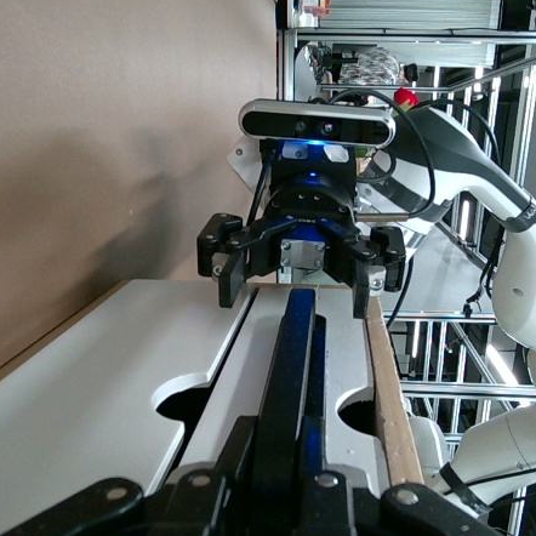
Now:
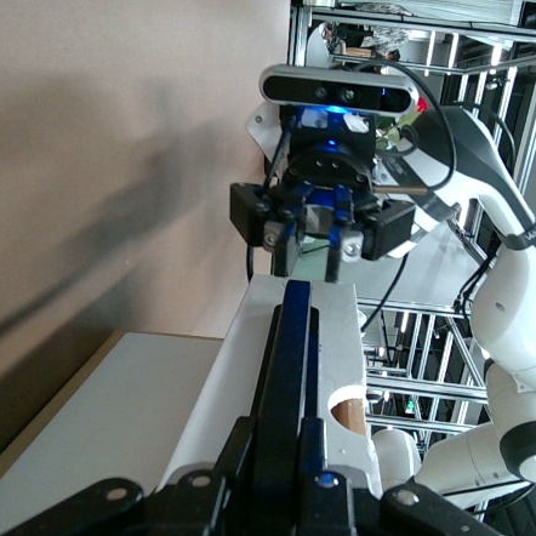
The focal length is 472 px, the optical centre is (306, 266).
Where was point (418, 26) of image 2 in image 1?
[401, 37]
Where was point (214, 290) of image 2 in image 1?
hidden
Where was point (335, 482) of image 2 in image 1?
on the gripper
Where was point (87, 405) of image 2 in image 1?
[101, 329]
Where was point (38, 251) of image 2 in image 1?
[44, 163]
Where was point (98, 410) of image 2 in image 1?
[113, 332]
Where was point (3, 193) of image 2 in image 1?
[6, 85]
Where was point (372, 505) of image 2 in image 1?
on the gripper
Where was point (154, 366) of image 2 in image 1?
[168, 301]
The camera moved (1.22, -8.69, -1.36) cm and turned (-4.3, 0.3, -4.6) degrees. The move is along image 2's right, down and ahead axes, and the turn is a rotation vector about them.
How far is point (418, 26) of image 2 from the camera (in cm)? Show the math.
In image 1: (401, 37)
Lens distortion: small
With the camera's turn undone = (401, 37) rotated by (4.3, -0.3, 4.6) degrees = (422, 1)
Parallax in y = 1 - 26 = -25 px
Pixels from centre = 1 - 266 = -265 px
Depth = (focal length * move down - pixels from centre * move ahead) / parallax = (472 * (-8.69) - (-265) * (-1.36)) / (-25) = (-4101.68 - 360.4) / (-25) = -4462.08 / (-25) = 178.5 cm
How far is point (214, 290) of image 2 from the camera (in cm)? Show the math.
In image 1: hidden, so can't triangulate
Estimated depth ~ 76.6 cm
